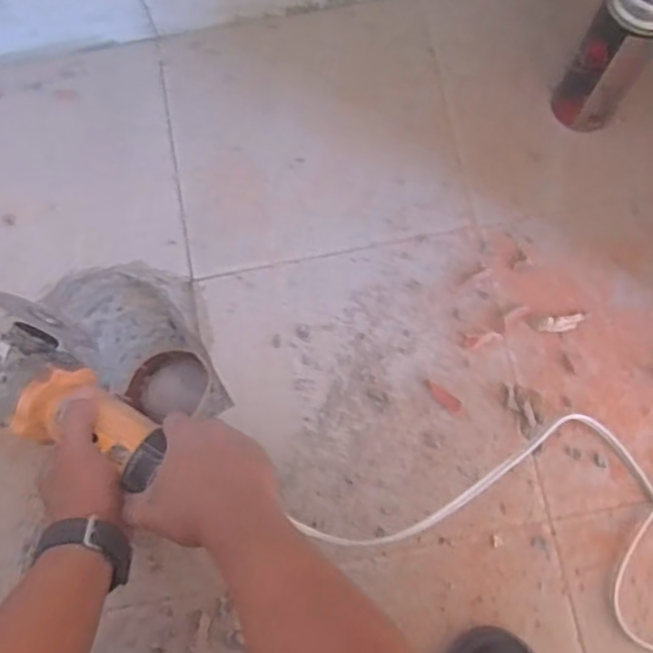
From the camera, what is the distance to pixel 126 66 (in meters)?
0.725

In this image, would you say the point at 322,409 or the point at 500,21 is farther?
the point at 500,21

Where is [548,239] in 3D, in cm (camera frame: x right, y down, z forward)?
(23.1, -9.1, 65.6)

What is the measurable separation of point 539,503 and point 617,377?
14.7 centimetres

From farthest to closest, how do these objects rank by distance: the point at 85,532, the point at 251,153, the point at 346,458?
the point at 251,153
the point at 346,458
the point at 85,532

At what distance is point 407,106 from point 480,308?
0.794 feet

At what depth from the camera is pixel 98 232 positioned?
0.681 m

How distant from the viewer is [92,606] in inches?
17.28

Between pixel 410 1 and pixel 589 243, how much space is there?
347 millimetres

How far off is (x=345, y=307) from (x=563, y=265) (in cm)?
22.9

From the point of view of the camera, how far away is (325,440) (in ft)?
2.005

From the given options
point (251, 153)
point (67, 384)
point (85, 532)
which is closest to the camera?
point (85, 532)

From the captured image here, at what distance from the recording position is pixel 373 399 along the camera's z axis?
0.618 meters

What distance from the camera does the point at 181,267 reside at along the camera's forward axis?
0.668 metres

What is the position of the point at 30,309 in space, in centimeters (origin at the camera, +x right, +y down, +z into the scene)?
(-25.4, -1.4, 55.7)

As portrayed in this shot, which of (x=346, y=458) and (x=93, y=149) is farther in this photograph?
(x=93, y=149)

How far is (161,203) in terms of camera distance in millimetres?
683

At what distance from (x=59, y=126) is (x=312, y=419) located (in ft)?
1.394

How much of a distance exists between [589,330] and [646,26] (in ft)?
0.898

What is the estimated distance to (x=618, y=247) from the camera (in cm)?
65.1

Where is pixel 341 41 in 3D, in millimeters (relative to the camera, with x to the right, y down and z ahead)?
(17, -319, 723)

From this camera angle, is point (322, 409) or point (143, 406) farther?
point (143, 406)

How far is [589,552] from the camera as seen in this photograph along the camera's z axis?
575 mm
